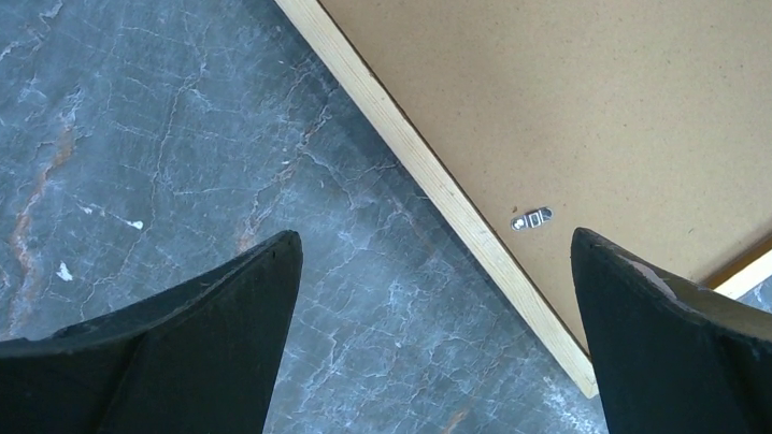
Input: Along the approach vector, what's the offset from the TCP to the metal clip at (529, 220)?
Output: Around 6.4 cm forward.
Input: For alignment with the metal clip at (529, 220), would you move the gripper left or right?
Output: I'm going with right.
